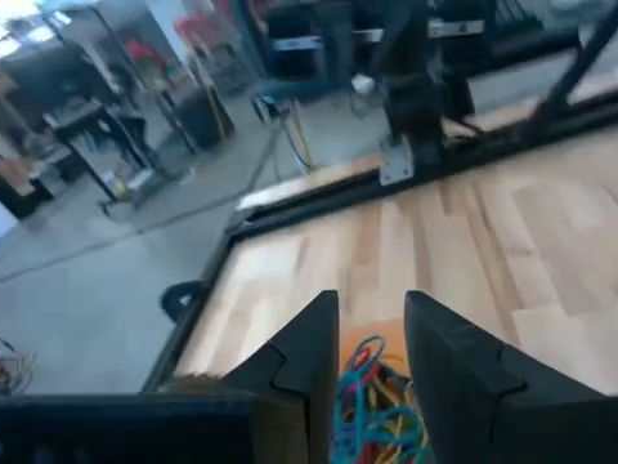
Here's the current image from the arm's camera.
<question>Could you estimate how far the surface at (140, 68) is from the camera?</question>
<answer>~3.83 meters.</answer>
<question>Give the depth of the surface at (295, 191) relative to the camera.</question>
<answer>~0.78 meters.</answer>
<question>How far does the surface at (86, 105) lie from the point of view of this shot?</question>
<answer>~3.76 meters.</answer>
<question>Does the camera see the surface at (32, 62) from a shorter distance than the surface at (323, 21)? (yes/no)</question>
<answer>No.</answer>
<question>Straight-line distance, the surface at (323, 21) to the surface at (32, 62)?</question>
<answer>~4.34 meters.</answer>
